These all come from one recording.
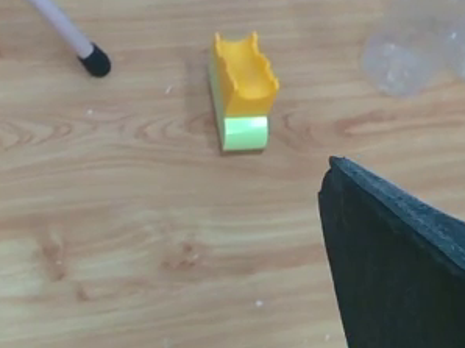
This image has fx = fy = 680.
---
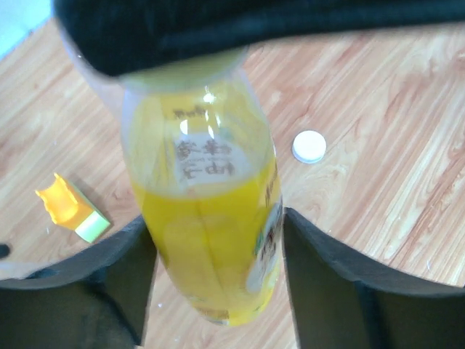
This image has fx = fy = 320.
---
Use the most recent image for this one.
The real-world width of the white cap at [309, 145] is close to 4.1 centimeters.
